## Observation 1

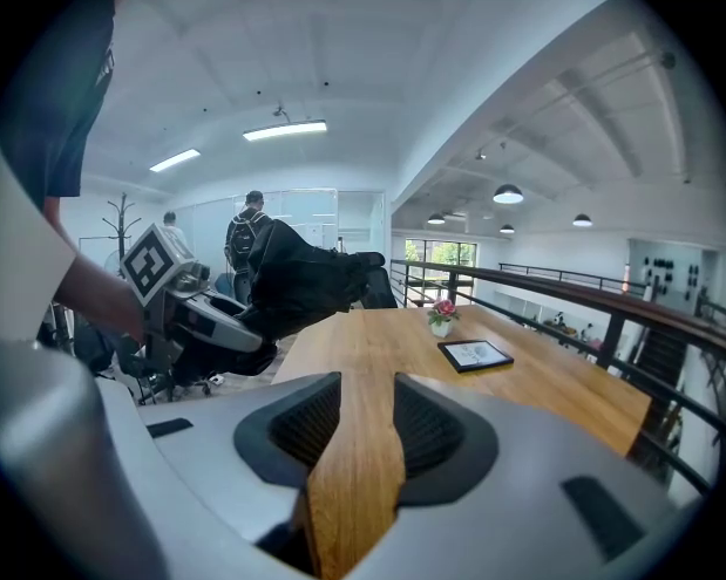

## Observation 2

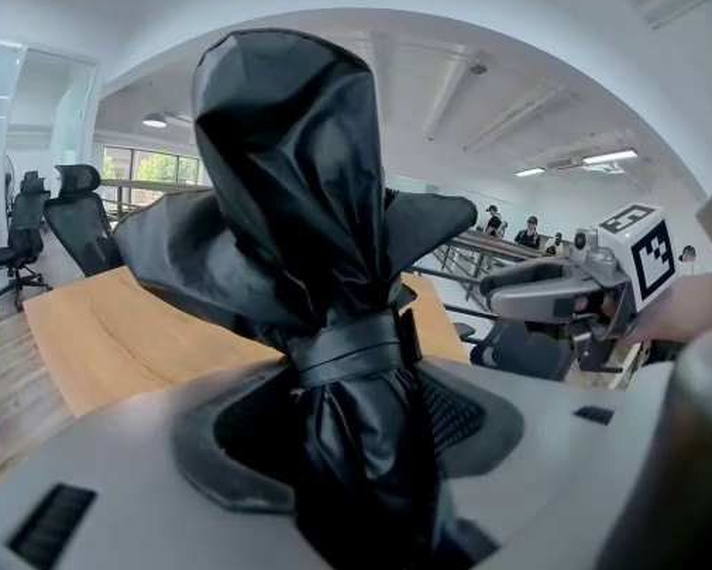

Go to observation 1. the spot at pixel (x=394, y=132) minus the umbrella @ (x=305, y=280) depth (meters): 2.5
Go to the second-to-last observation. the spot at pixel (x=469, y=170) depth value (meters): 3.5
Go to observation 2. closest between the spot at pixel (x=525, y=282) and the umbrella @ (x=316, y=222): umbrella @ (x=316, y=222)
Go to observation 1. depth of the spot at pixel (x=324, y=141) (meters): 2.8
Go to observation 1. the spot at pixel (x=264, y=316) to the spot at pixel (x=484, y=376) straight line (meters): 0.5
